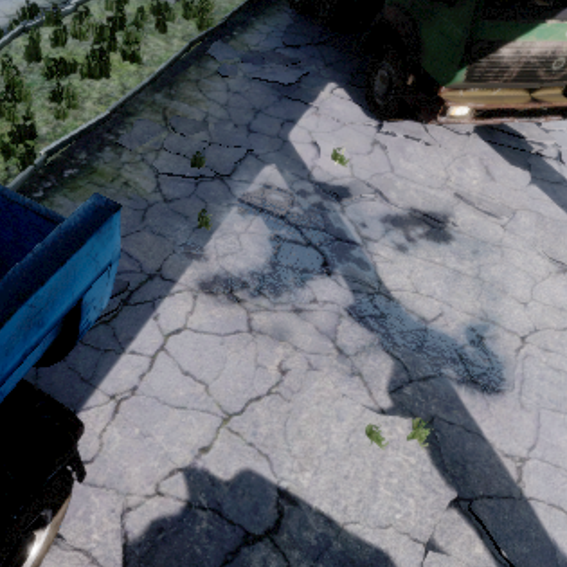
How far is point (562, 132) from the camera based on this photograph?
11.1m

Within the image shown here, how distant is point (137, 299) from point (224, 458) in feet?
6.55

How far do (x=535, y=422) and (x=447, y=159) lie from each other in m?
4.45

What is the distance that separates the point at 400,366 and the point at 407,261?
1.67 m

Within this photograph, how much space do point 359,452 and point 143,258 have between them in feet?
10.5

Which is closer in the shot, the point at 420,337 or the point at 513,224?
the point at 420,337

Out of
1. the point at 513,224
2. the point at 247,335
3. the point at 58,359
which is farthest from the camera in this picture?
the point at 513,224

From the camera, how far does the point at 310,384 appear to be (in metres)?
6.47

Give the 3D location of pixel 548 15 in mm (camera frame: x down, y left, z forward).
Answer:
(-3642, -3515, 8070)

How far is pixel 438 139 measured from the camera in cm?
1018

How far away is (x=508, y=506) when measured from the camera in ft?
20.2

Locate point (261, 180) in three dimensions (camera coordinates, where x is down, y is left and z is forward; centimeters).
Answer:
(-153, 33, 856)

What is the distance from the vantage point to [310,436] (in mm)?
6116

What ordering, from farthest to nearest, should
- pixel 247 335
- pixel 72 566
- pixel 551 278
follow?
pixel 551 278 → pixel 247 335 → pixel 72 566

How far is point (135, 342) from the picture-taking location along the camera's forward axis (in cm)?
630

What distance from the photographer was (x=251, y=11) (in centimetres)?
1253

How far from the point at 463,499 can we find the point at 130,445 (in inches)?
122

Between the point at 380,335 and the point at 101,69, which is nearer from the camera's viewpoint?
the point at 380,335

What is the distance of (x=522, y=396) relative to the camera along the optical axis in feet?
23.2

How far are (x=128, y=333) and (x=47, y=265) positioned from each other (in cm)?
383

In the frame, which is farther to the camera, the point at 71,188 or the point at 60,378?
the point at 71,188

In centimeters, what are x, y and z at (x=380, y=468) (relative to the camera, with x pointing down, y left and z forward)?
(166, -83, 605)

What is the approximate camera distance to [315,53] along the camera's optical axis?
1166cm
